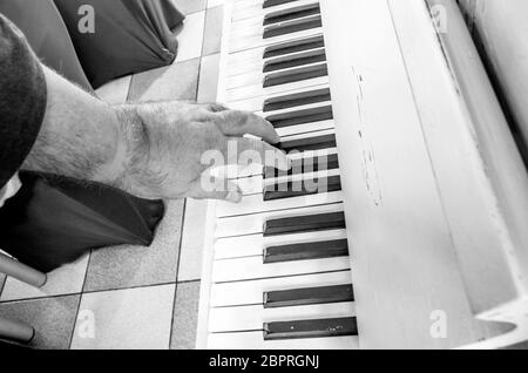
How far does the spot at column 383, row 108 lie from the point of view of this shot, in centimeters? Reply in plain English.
Measured from the camera, the spot at column 383, row 108 is 46.4 centimeters away.

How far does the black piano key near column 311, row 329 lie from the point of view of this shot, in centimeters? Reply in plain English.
Measured from the camera, the black piano key near column 311, row 329 is 50.1 centimeters away.

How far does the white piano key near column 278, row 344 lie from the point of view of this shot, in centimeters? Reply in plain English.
Measured from the camera, the white piano key near column 278, row 344 is 50.6 centimeters away.

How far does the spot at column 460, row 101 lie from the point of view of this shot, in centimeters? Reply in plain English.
Measured from the camera, the spot at column 460, row 101 is 37.5 centimeters away.

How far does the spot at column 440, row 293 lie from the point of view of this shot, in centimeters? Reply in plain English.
Measured from the camera, the spot at column 440, row 293 is 37.3 centimeters away.

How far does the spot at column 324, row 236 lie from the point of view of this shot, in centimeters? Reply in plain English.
Measured from the camera, the spot at column 324, row 236 is 54.6 centimeters away.

